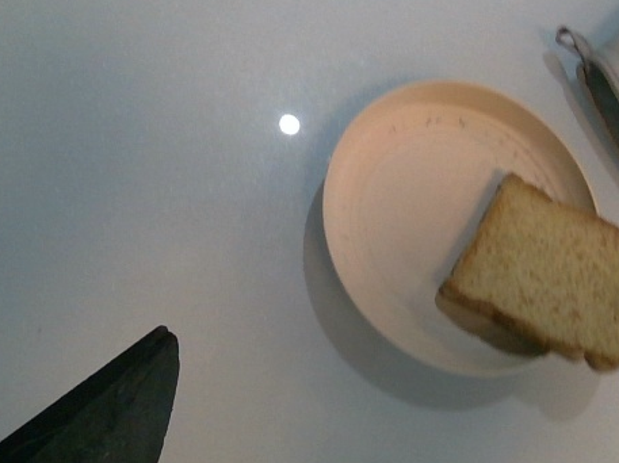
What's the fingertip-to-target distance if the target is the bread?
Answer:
30 centimeters
